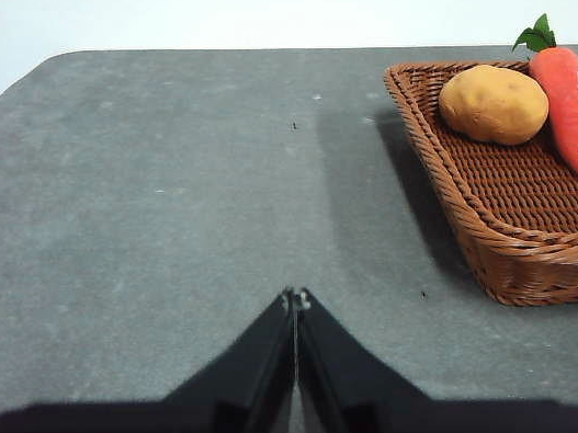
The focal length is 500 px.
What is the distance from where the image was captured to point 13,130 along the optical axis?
0.499 meters

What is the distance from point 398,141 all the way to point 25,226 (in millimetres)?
322

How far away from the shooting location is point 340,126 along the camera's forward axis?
1.645 ft

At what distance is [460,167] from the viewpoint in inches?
15.93

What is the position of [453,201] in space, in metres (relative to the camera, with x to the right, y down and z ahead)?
(0.091, -0.009, 0.275)

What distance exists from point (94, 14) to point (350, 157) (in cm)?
50.9

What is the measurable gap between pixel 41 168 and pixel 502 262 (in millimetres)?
374

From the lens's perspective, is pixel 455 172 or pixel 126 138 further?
pixel 126 138

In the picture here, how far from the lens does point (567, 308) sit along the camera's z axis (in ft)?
0.953

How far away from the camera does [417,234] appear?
0.351m

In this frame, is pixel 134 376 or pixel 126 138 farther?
pixel 126 138

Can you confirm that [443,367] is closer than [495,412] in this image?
No

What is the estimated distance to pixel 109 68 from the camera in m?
0.662

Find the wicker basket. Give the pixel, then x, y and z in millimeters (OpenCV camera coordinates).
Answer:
(508, 258), at (108, 20, 245)

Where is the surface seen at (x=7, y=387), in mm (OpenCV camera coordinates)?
(-139, 84, 251)

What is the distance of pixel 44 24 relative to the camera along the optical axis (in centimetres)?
74.3

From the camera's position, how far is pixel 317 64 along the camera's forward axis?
26.33 inches

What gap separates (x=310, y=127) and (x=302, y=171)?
0.090 meters
